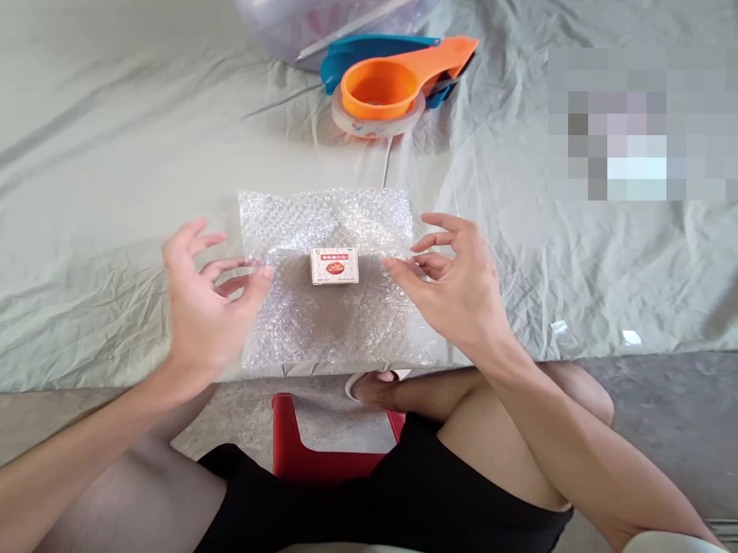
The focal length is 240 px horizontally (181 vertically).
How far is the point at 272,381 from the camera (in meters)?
0.688

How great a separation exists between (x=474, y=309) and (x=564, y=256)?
0.720 ft

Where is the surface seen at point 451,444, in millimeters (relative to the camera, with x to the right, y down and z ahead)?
(107, 307, 373)

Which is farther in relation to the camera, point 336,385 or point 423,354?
point 336,385

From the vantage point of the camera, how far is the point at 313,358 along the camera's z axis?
0.248m

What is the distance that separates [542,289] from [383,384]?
43.2cm

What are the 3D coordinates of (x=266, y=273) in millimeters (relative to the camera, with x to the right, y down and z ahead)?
(-91, -4, 200)

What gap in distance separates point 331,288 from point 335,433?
766 millimetres

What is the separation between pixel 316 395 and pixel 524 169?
822 mm

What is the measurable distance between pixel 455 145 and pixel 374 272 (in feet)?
0.759

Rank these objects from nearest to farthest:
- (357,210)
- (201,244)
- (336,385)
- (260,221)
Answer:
(201,244) → (260,221) → (357,210) → (336,385)

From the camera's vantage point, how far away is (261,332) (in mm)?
229

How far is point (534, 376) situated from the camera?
209mm

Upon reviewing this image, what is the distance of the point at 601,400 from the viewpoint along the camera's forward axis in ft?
1.099

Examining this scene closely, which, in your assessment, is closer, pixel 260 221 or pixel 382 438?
pixel 260 221

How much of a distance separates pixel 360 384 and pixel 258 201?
67.5 cm

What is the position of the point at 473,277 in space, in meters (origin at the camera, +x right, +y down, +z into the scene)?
(0.073, 0.001, 0.205)

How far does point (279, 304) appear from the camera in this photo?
24.1 centimetres

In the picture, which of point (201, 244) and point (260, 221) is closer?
point (201, 244)

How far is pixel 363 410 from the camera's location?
75.9 centimetres

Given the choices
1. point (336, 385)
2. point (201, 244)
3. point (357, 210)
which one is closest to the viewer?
point (201, 244)

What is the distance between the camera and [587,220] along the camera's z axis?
0.367 meters

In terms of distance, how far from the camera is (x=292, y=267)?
25.2 centimetres
